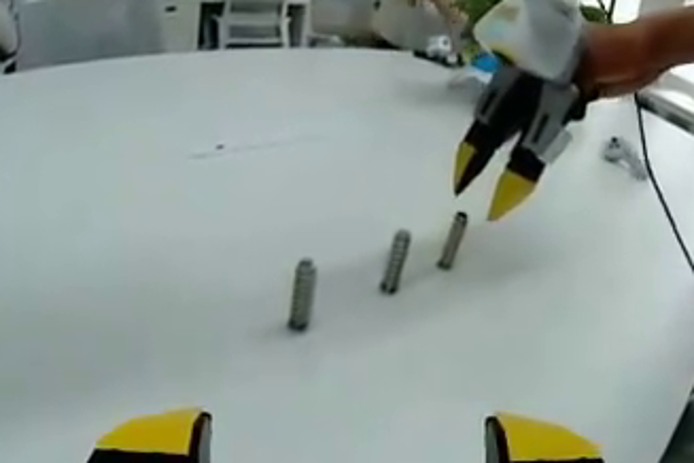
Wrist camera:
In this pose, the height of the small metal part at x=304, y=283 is 0.056 metres.
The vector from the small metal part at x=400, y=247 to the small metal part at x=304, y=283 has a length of 0.091 metres.
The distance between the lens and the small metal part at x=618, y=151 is 0.831 metres.
